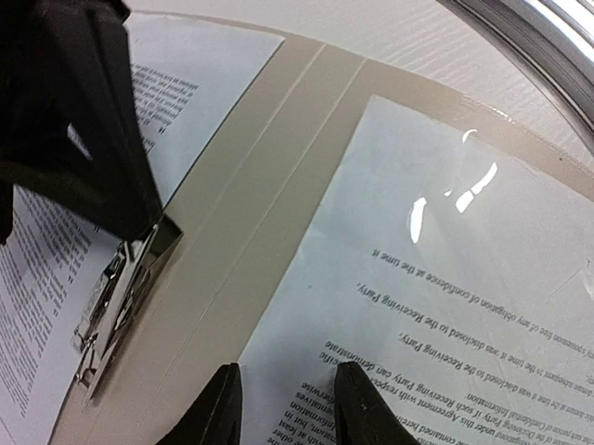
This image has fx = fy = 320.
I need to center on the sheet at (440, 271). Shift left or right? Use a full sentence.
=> Relative to the end effector, the sheet at (440, 271) falls on the right.
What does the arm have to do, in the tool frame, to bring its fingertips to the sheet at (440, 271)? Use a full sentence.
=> Go 0.050 m to the right, 0.031 m up and 0.016 m forward.
